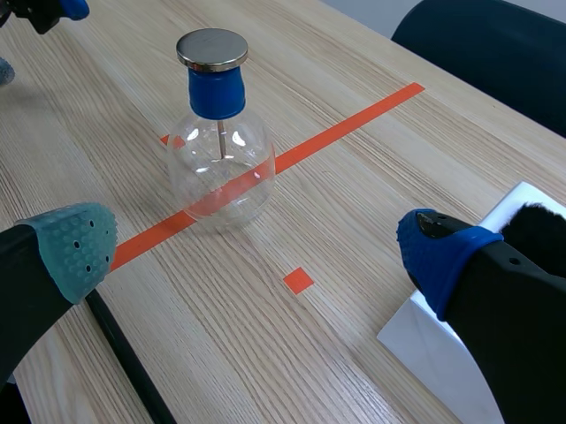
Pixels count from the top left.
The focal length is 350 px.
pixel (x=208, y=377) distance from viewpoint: 0.250 m
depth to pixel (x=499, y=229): 0.241 m
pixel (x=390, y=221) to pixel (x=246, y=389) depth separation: 0.093 m
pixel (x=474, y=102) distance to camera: 0.459 m
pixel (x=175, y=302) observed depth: 0.280 m
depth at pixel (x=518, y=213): 0.248 m
